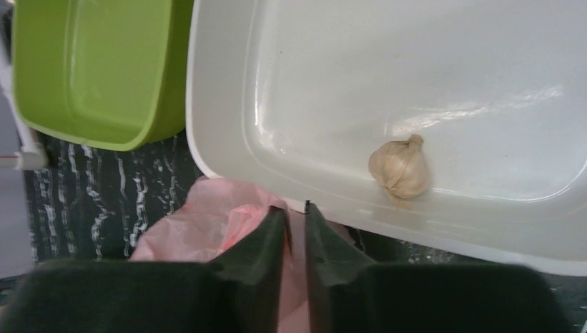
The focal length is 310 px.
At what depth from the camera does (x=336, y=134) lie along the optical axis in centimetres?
30.8

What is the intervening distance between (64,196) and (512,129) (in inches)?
27.36

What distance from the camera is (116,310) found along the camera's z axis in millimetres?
30

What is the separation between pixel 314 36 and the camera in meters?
0.318

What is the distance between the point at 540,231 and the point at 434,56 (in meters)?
0.156

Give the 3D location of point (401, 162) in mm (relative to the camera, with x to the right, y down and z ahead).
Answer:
(83, -3, 237)

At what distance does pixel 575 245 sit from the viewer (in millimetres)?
174

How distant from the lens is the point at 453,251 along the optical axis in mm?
188

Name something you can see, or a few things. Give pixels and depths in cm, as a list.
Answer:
- tray (230, 102): 33.6 cm
- garlic bulb (400, 167): 23.7 cm

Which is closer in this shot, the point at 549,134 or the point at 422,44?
the point at 549,134

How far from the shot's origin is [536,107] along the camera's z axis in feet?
0.746

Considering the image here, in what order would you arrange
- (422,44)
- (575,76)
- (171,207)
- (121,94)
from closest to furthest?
1. (575,76)
2. (422,44)
3. (171,207)
4. (121,94)

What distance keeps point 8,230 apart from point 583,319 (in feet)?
3.002

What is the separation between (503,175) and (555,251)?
78mm

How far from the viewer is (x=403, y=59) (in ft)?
0.902

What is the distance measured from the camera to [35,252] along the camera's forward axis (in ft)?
2.116

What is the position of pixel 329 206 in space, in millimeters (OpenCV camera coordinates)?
(28, 31, 237)

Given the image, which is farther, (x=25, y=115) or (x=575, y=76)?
(x=25, y=115)
